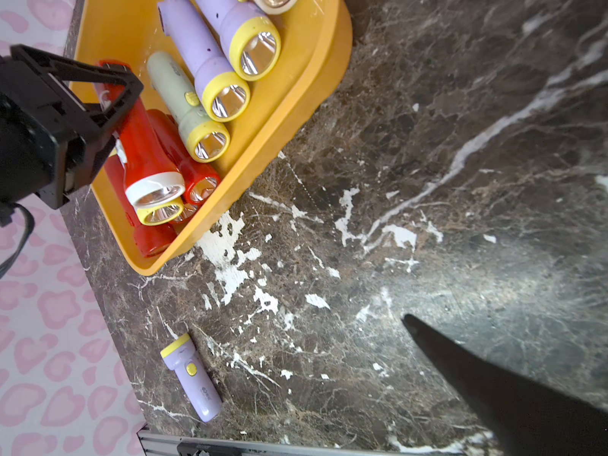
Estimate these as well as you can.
### Using depth, how far is point (490, 86) from point (405, 216)? Tell me briefly.
Looks like 9.0 cm.

### Which object, point (217, 29) or point (185, 206), has more distance to the camera? Answer in a sentence.
My answer is point (185, 206).

### distance from camera to point (524, 398)? Tell me briefly.
Looks like 6.4 cm.

### How much distance separates the camera from point (349, 66)? Tell me briefly.
About 20.6 cm.

